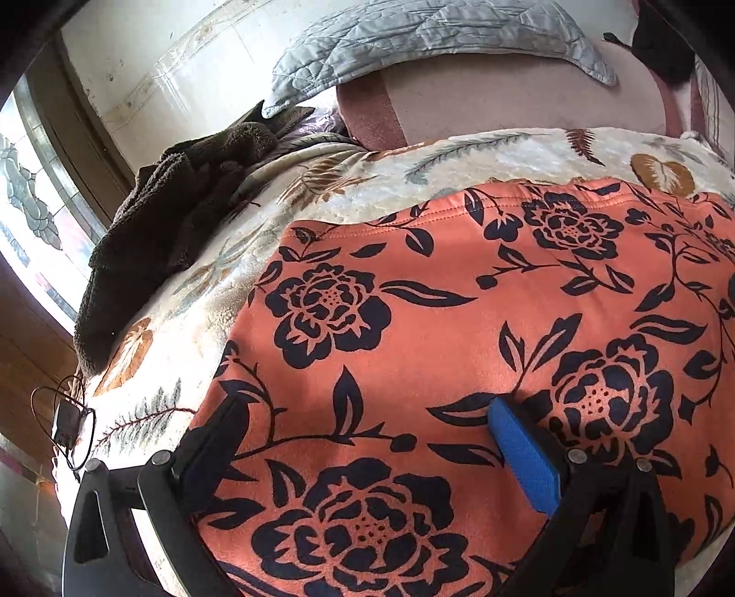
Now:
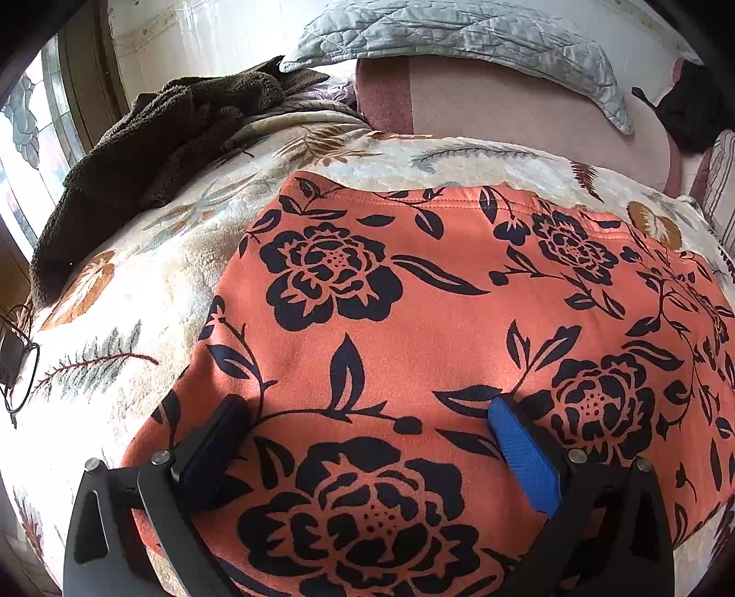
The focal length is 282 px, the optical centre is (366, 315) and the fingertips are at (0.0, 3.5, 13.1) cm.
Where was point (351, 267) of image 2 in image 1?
[344, 303]
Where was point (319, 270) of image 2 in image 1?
[316, 310]
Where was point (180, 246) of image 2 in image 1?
[203, 308]
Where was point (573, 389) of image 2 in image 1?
[573, 387]
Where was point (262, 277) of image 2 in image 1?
[269, 322]
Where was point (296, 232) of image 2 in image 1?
[296, 277]
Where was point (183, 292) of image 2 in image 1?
[210, 349]
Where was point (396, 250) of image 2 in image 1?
[385, 277]
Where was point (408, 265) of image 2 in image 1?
[396, 290]
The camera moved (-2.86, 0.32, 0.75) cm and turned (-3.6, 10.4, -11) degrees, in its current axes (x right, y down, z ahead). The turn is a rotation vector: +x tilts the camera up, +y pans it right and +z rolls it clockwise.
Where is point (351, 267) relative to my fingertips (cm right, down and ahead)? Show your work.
In image 1: (344, 303)
Lens distortion: small
With the camera's turn undone = (344, 303) rotated by (3.6, -10.4, 11) degrees = (296, 275)
Parallax in x = 296 - 351 = -55 px
Pixels from centre = 296 - 366 = -70 px
Depth = (focal length · move right - pixels from centre · move ahead) / parallax = (282 · (-2.86) - (-70) · 0.75) / (-55) = (-806.52 - (-52.5)) / (-55) = -754.02 / (-55) = 13.7 cm
Right of the camera = (x - centre x) · depth / focal length = (351 - 366) · 13.7 / 282 = -0.7 cm
Down from the camera = (y - centre y) · depth / focal length = (267 - 315) · 13.7 / 282 = -2.3 cm
From the fingertips = (right, down, depth) - fingertips = (-0.7, -2.3, 13.7) - (0.0, 3.5, 13.1) = (-0.7, -5.8, 0.6) cm
Between the fingers? no
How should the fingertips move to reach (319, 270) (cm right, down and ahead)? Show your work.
In image 1: (316, 310)
Lens distortion: small
With the camera's turn undone = (316, 310) rotated by (3.6, -10.4, 11) degrees = (265, 277)
Parallax in x = 265 - 319 = -54 px
Pixels from centre = 265 - 366 = -101 px
Depth = (focal length · move right - pixels from centre · move ahead) / parallax = (282 · (-2.86) - (-101) · 0.75) / (-54) = (-806.52 - (-75.75)) / (-54) = -730.77 / (-54) = 13.5 cm
Right of the camera = (x - centre x) · depth / focal length = (319 - 366) · 13.5 / 282 = -2.2 cm
Down from the camera = (y - centre y) · depth / focal length = (270 - 315) · 13.5 / 282 = -2.2 cm
From the fingertips = (right, down, depth) - fingertips = (-2.2, -2.2, 13.5) - (0.0, 3.5, 13.1) = (-2.2, -5.7, 0.4) cm
Between the fingers? no
